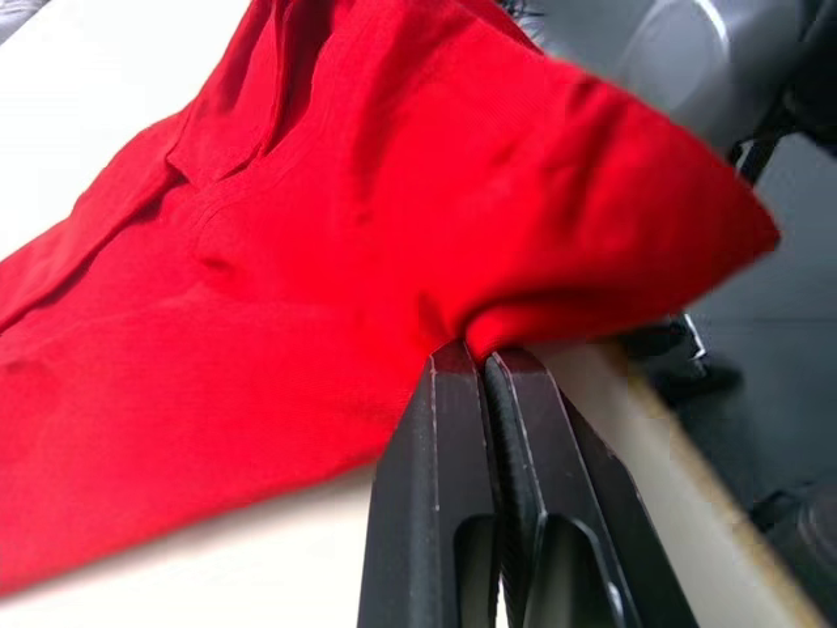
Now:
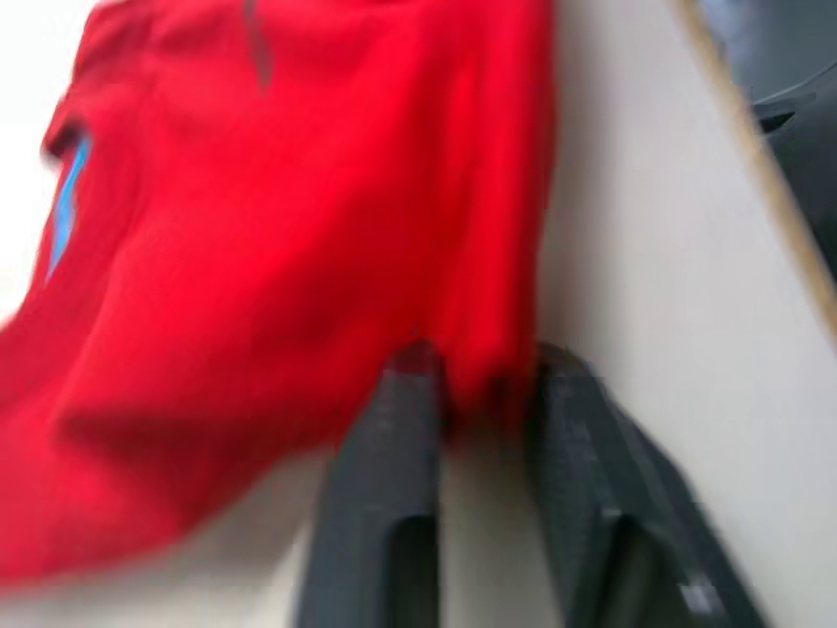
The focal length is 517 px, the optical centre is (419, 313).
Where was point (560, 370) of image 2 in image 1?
on the gripper
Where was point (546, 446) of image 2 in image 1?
on the gripper
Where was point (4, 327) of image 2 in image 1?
out of view
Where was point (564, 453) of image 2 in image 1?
on the gripper
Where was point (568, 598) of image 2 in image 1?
on the gripper
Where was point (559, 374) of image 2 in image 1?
on the gripper
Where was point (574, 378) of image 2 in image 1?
on the gripper
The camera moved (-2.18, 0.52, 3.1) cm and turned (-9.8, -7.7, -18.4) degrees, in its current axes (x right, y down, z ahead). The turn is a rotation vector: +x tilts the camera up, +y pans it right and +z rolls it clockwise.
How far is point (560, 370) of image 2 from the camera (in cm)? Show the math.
Match in image 1: it moves with the camera, so can't triangulate
Depth by eye ≈ 7.5 cm
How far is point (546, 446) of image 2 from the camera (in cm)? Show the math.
Match in image 1: it moves with the camera, so can't triangulate
Depth by eye ≈ 7.3 cm
